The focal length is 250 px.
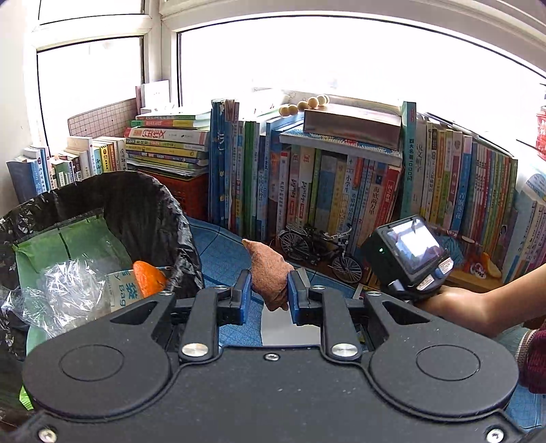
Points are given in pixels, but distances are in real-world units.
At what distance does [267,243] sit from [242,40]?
0.59 metres

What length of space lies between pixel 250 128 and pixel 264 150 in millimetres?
47

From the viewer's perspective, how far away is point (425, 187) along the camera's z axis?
37.3 cm

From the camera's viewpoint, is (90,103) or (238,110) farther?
(90,103)

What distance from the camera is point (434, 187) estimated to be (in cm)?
36.5

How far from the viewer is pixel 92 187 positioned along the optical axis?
25.2cm

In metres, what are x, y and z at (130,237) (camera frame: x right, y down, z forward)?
(-0.165, 0.027, 0.264)

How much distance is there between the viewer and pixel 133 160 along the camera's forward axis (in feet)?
1.82

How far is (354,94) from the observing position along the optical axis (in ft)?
1.77

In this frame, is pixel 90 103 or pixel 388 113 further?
pixel 90 103

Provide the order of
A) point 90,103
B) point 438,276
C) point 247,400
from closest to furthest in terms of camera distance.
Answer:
point 247,400
point 438,276
point 90,103

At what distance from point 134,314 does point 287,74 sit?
687 millimetres

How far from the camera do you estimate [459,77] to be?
0.40m

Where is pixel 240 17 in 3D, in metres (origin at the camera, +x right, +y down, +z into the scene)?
(-0.081, -0.505, 0.506)

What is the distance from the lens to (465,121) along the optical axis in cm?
44.5

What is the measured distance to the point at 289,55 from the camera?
1.926 feet

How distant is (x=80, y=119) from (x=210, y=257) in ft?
1.78

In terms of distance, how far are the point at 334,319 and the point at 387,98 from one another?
602mm

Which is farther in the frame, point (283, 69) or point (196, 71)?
point (196, 71)

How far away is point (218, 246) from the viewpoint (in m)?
0.51

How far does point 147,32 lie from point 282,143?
0.64m

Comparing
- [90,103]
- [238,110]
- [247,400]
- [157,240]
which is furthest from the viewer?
[90,103]

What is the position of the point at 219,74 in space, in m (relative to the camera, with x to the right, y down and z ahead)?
(-0.164, -0.443, 0.708)
